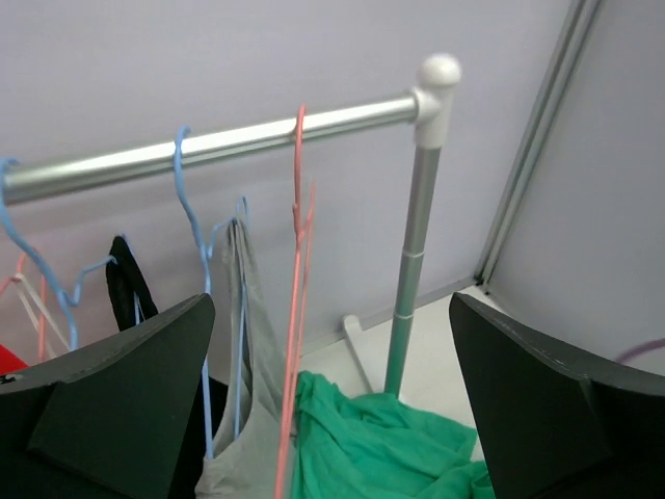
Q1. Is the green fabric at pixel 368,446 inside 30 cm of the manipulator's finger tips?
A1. No.

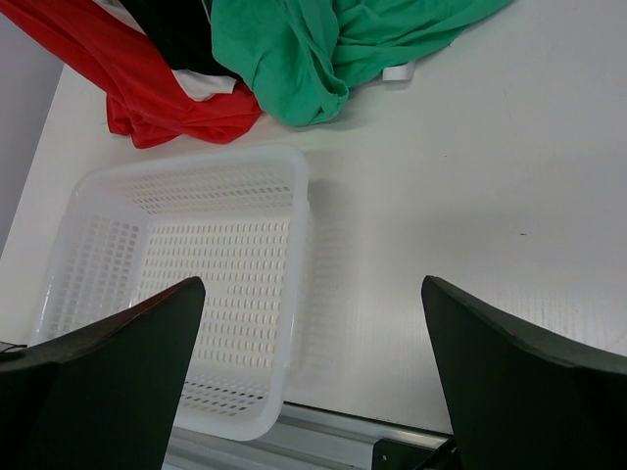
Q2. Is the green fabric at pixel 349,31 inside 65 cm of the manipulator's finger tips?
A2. Yes.

